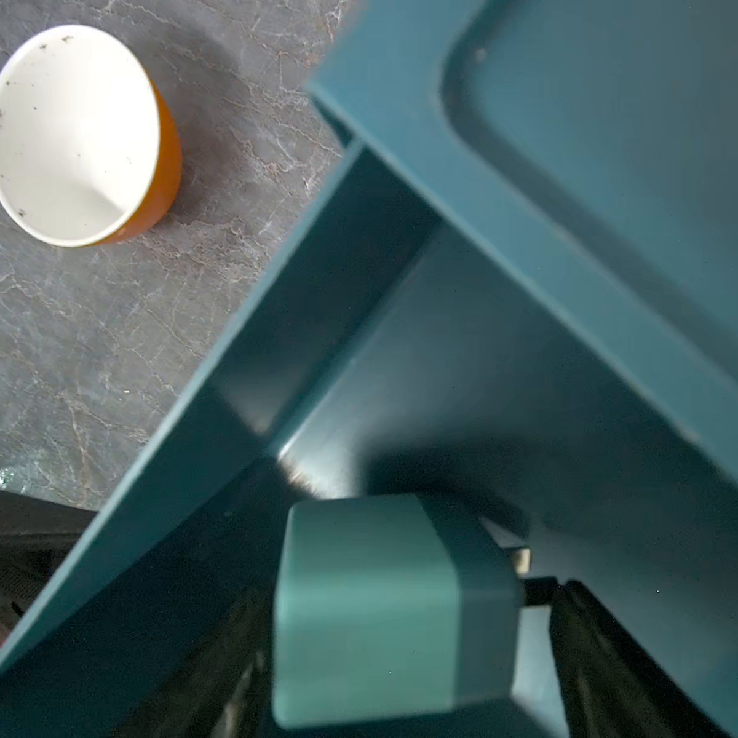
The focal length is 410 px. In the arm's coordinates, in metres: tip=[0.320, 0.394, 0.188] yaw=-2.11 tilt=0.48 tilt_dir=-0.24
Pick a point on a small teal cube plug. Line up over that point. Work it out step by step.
Small teal cube plug: at (378, 600)
Going straight down, the gripper lands at: (416, 601)
Offset right in the image: about -0.002 m
Offset up in the image: about 0.014 m
Image right, in the arm's axes = (cos(yaw), sin(yaw)) = (cos(-2.11), sin(-2.11)) = (-0.513, -0.858)
Image up, in the arm's axes = (-sin(yaw), cos(yaw)) = (0.858, -0.513)
Move = offset right * image right + offset up * image up = -0.002 * (-0.513, -0.858) + 0.014 * (0.858, -0.513) = (0.013, -0.005) m
Goal = tip + move = (0.320, 0.394) + (0.013, -0.005) = (0.333, 0.389) m
Distance to move = sqrt(0.013^2 + (-0.005)^2) = 0.014 m
Already lined up (within 0.02 m)? 0.014 < 0.02, so yes
